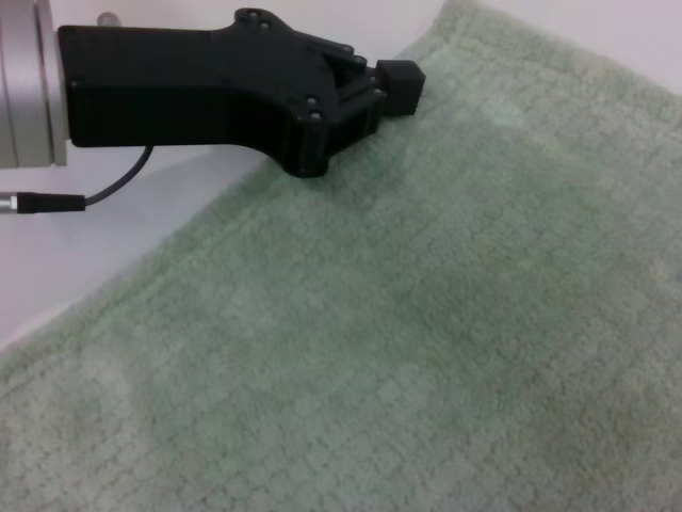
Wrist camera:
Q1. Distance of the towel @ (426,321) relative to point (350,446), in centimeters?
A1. 5.4 centimeters

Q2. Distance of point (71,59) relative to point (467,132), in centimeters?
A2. 16.2 centimeters

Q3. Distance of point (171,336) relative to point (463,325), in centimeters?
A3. 11.7 centimeters

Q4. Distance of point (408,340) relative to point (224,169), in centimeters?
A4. 12.9 centimeters

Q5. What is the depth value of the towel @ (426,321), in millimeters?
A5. 245 millimeters

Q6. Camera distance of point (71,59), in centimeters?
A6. 22.4 centimeters

